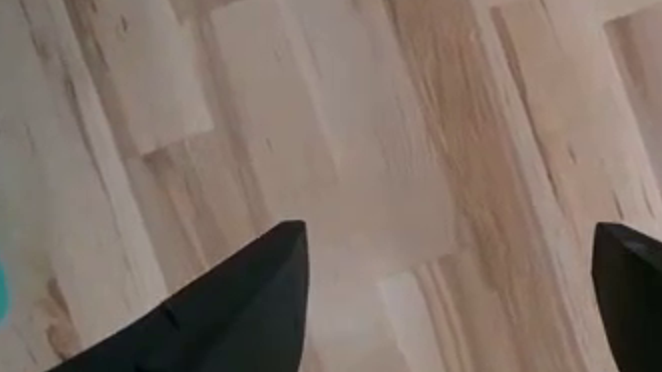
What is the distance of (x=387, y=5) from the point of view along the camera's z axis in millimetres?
283

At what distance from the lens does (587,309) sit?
288mm

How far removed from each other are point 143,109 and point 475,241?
15.9 centimetres

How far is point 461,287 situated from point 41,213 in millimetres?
190

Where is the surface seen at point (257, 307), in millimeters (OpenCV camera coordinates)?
(-8, 14, 79)

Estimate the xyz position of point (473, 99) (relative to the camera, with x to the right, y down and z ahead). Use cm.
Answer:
(6.4, -3.9, 28.3)

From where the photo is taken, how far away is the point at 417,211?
0.29 metres

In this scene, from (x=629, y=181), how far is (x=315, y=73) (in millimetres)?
150

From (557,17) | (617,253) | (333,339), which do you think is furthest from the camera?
(333,339)

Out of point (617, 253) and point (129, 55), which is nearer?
point (617, 253)

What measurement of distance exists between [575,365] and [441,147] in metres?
0.12

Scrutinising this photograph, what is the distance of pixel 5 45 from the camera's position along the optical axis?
296mm

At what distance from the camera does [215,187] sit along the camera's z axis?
0.969 feet

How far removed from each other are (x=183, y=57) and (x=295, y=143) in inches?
2.46

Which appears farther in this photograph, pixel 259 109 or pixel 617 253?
pixel 259 109

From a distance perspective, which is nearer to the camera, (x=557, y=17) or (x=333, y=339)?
(x=557, y=17)

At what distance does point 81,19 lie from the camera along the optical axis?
0.29 meters

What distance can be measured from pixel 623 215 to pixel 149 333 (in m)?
0.26

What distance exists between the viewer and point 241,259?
0.09 meters

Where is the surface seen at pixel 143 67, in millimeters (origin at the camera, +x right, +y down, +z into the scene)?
(-82, -53, 293)

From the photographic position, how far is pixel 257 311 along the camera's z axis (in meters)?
0.08

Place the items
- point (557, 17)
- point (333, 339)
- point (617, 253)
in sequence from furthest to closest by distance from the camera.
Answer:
point (333, 339)
point (557, 17)
point (617, 253)

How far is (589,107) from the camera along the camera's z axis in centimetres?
28.0
